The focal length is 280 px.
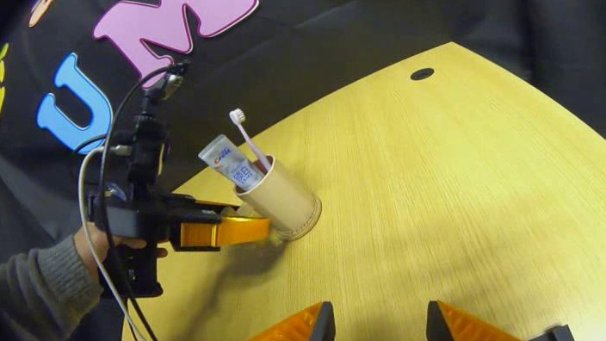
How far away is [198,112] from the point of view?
2.331ft

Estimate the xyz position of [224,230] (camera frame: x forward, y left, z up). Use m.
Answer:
(0.291, 0.089, -0.072)

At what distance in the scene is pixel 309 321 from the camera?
123 mm

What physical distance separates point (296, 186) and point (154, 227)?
8.26 inches

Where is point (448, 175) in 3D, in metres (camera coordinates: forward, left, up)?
(0.302, -0.176, -0.005)

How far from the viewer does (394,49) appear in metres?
0.60

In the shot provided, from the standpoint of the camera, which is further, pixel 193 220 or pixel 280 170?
pixel 280 170

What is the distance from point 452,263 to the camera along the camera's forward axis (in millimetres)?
223

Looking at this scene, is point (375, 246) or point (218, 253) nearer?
point (375, 246)

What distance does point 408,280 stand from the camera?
0.794 feet

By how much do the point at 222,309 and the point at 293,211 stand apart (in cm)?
22.2

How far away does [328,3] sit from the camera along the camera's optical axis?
1.682ft

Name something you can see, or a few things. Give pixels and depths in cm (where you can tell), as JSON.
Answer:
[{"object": "grey sleeve", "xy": [36, 287]}, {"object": "cup", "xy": [282, 198], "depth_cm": 37.5}, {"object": "toothpaste", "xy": [231, 162], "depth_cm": 36.1}]

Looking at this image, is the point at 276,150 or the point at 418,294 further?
the point at 276,150

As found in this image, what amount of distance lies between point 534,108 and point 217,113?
0.71 meters

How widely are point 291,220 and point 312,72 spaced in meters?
0.44

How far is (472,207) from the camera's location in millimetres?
251

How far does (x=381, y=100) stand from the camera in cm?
53.2
